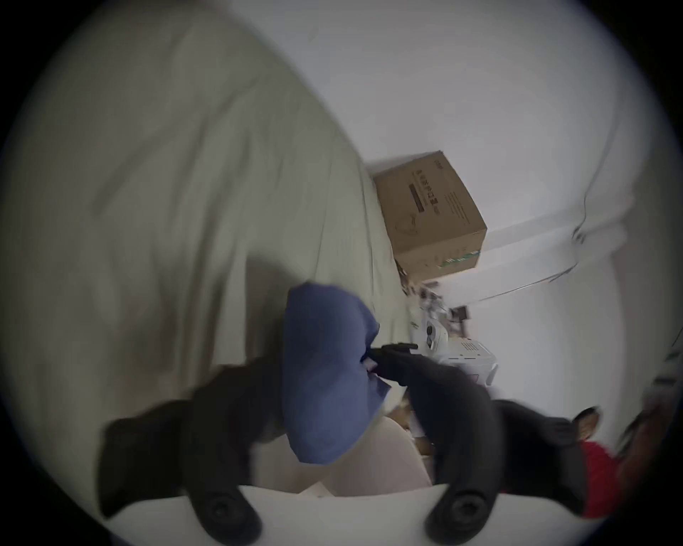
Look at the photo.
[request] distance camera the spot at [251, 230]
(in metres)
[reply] 0.17 m.
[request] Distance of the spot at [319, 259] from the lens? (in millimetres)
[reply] 279 mm.
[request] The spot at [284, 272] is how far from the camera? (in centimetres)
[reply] 20 cm.
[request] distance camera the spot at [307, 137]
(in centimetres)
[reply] 35 cm.
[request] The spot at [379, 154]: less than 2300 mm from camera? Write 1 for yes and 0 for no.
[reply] 1
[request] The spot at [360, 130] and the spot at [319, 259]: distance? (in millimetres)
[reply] 971 mm.
